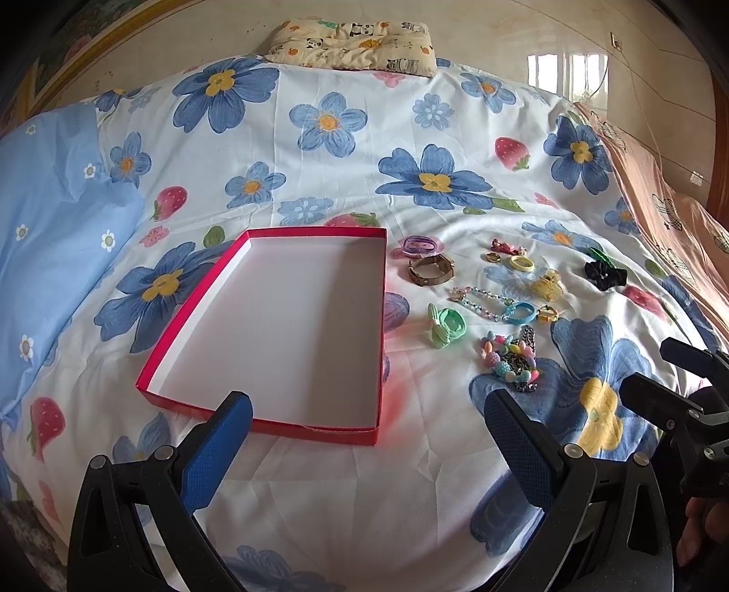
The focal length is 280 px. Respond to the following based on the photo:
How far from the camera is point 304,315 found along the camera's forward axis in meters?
0.288

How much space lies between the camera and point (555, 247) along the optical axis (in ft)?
1.288

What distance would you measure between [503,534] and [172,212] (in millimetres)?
808

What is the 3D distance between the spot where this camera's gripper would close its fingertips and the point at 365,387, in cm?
9.2

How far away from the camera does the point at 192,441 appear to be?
0.225 ft

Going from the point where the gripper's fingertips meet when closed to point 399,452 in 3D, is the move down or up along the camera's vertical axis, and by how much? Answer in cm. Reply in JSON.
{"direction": "down", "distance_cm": 6.2}

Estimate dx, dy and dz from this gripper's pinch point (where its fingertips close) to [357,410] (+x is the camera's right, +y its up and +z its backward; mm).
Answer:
(-8, -40, -73)

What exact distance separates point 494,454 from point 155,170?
0.867m

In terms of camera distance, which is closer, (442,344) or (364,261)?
(442,344)

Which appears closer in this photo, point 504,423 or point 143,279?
point 504,423

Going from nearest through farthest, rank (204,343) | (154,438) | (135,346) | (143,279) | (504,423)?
(504,423) → (154,438) → (204,343) → (135,346) → (143,279)

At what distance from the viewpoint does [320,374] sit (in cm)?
23.2

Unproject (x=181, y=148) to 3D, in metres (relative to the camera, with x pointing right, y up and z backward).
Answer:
(-0.464, 0.405, -0.489)

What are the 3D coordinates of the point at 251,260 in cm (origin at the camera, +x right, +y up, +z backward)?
(-16.7, 7.4, -37.1)

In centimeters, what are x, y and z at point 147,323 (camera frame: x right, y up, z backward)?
(-31.8, -1.6, -31.0)

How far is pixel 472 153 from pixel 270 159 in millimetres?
520

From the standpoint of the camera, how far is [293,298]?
0.310 metres

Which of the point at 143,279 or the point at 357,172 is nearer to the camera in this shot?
the point at 143,279

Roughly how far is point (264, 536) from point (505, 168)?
87.7 cm

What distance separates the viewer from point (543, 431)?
7.4 cm

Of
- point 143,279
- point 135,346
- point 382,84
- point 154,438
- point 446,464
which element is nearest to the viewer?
point 446,464

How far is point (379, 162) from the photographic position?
611 millimetres

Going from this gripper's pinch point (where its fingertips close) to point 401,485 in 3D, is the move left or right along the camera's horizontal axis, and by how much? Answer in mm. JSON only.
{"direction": "right", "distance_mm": 21}

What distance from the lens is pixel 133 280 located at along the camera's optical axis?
38.4 centimetres

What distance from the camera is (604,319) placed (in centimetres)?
23.1

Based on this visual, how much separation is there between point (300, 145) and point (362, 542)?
696 mm

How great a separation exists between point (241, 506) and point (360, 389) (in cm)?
13.1
